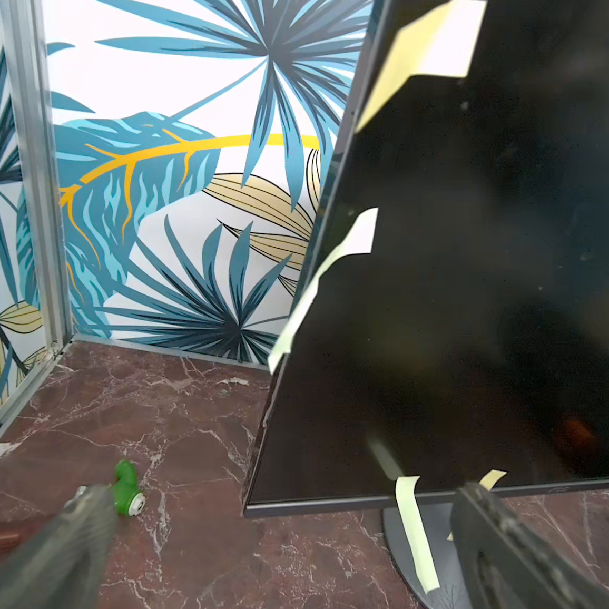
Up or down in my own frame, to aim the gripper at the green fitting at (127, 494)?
Down
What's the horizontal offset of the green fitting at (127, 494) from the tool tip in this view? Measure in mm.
Left 175 mm
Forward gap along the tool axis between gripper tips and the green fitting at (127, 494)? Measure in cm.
19.9 cm
